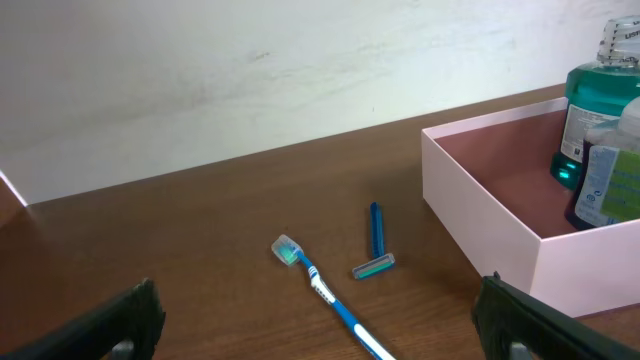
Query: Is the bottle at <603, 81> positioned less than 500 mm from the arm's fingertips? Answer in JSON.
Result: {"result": true}
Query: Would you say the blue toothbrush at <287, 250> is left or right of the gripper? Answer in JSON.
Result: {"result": "left"}
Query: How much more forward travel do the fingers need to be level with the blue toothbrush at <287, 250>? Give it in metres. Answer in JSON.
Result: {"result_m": 0.214}
